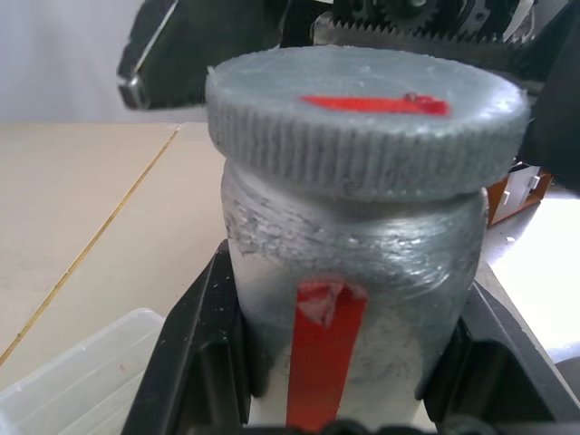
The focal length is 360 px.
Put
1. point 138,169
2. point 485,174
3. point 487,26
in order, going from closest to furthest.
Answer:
point 485,174
point 487,26
point 138,169

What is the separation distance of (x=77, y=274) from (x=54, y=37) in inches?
29.12

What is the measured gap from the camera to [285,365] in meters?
0.062

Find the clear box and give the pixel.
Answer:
(78,377)

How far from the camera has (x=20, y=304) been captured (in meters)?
0.294

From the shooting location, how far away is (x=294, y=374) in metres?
0.062

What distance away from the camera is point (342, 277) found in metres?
0.053

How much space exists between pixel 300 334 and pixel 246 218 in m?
0.021

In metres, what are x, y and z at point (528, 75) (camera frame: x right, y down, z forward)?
(0.054, -0.033, 0.081)

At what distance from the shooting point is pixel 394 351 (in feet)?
0.192

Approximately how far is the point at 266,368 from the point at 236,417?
0.037 ft

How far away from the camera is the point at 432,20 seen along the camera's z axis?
88 millimetres

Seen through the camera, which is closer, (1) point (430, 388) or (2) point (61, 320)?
(1) point (430, 388)

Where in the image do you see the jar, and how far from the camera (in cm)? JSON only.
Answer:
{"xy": [348, 271], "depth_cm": 5.3}

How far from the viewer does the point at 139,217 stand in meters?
0.397

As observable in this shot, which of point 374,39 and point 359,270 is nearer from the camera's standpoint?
point 359,270

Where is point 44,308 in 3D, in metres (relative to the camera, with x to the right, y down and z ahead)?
(-0.204, 0.075, 0.291)

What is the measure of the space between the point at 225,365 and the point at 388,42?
0.085m

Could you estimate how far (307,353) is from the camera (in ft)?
0.193
